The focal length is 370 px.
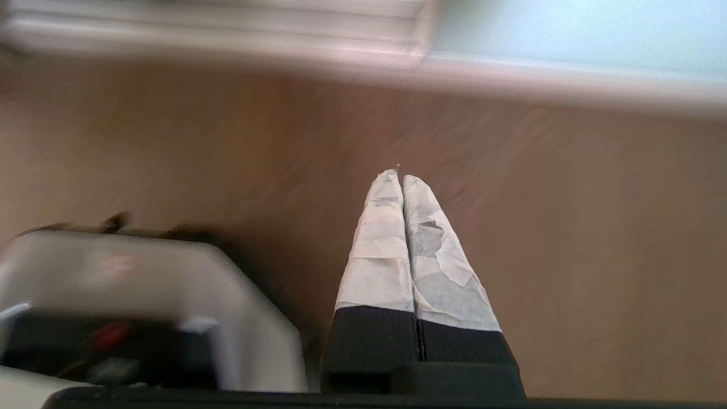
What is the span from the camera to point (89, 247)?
0.472 m

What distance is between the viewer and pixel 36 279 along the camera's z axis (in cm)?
47.8

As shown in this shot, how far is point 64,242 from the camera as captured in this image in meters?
0.471
